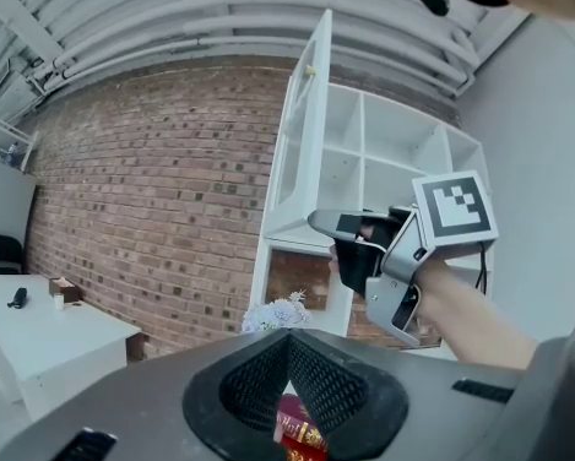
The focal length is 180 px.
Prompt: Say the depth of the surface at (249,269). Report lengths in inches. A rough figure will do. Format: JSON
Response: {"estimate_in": 32}

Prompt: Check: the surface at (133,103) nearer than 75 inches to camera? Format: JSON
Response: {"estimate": true}

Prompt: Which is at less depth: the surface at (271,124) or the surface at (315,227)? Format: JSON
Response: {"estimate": "surface at (315,227)"}

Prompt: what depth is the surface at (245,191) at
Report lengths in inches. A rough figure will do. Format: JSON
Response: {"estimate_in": 34}

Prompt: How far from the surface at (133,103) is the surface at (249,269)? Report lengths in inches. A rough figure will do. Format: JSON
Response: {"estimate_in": 56}

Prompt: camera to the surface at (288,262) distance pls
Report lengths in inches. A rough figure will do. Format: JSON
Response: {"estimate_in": 32}

